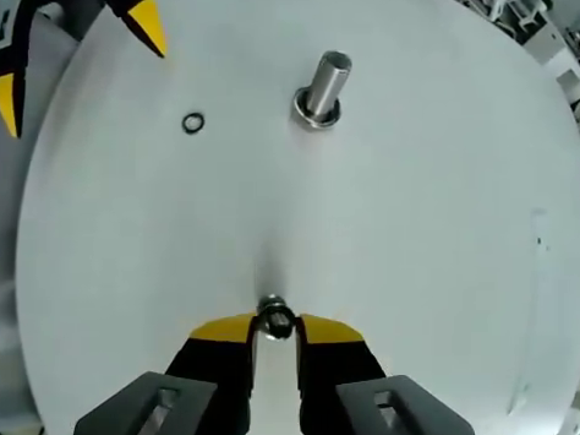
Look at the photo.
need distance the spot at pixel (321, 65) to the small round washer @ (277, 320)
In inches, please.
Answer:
5.7 inches
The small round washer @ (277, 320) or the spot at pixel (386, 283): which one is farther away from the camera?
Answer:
the spot at pixel (386, 283)
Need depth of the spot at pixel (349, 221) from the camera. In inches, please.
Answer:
7.3 inches
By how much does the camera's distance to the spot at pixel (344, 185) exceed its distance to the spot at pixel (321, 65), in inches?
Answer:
2.0 inches
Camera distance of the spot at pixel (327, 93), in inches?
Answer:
6.1 inches
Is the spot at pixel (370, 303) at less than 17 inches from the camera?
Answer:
yep
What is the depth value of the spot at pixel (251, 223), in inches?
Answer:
6.9 inches
